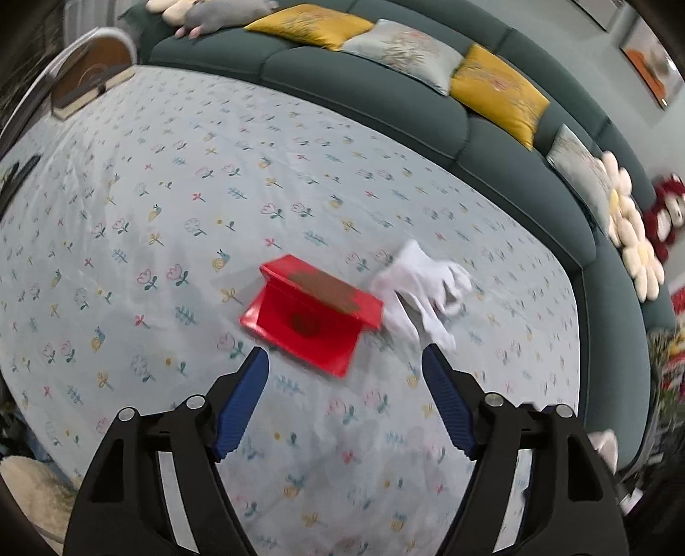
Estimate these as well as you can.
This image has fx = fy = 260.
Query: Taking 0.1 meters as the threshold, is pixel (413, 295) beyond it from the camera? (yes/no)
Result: Yes
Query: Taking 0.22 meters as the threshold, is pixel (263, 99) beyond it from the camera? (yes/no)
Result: Yes
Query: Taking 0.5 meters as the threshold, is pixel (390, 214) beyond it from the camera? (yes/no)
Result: No
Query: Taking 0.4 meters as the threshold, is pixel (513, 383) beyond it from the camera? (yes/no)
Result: No
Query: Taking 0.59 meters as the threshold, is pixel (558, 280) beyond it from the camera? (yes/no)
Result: No
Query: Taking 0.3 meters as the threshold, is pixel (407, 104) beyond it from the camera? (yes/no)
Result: Yes
